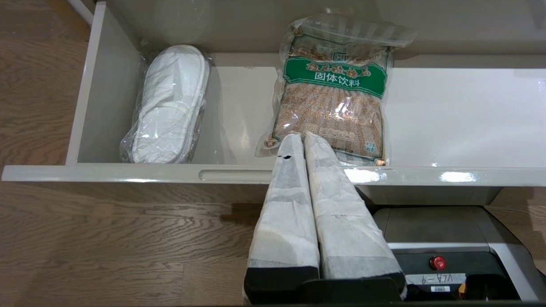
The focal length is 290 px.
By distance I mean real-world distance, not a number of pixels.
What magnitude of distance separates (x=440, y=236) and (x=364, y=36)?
0.457 metres

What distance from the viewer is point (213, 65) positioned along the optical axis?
0.594m

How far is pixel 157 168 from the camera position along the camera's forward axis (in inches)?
12.69

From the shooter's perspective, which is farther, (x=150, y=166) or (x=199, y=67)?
(x=199, y=67)

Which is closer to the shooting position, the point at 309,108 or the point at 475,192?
the point at 475,192

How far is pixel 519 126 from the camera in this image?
0.550 m

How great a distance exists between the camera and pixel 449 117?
0.558m

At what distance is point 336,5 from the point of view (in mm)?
458

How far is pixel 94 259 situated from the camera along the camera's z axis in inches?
34.10

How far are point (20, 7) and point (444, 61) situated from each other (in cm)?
146.0

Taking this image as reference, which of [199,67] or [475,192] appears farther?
[199,67]

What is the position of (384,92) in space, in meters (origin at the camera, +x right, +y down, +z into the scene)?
(0.220, -0.119, 0.573)

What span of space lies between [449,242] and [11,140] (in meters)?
1.331

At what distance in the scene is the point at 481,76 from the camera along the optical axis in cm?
57.7

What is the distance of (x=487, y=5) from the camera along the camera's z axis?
44.8 cm

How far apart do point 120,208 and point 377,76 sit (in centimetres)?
81.7

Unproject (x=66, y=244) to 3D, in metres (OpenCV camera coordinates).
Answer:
(-0.624, 0.275, 0.881)
